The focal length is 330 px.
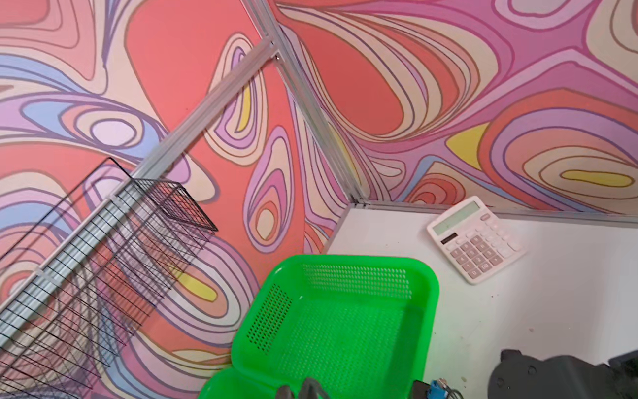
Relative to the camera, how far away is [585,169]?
0.616 meters

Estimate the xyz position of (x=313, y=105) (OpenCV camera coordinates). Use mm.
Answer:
(-19, -209, 810)

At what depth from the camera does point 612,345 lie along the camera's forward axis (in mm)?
482

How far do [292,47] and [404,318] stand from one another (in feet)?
1.884

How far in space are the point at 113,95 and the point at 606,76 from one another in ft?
2.410

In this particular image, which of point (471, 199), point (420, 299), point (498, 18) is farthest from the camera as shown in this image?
point (471, 199)

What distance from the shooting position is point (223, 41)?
2.160 feet

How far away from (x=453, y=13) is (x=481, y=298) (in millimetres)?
441

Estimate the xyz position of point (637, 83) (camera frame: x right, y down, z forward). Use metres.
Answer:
(0.429, -0.146, 0.495)

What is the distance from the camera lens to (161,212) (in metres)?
0.584

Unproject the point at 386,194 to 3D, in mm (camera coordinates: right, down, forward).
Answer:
(182, -10, 935)

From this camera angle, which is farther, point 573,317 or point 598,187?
point 598,187

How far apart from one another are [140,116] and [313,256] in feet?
1.400

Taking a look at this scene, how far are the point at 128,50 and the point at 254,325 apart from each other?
534mm

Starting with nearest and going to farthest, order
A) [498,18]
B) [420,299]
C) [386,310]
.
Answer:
[498,18], [420,299], [386,310]

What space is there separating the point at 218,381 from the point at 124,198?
0.372 meters

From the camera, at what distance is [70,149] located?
479mm

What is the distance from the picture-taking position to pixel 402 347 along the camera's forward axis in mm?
596

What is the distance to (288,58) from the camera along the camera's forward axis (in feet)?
2.435

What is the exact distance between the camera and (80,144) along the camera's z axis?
1.603 feet

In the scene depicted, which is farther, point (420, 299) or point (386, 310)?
point (386, 310)

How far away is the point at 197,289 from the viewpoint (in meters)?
0.638

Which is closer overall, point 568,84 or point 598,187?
point 568,84
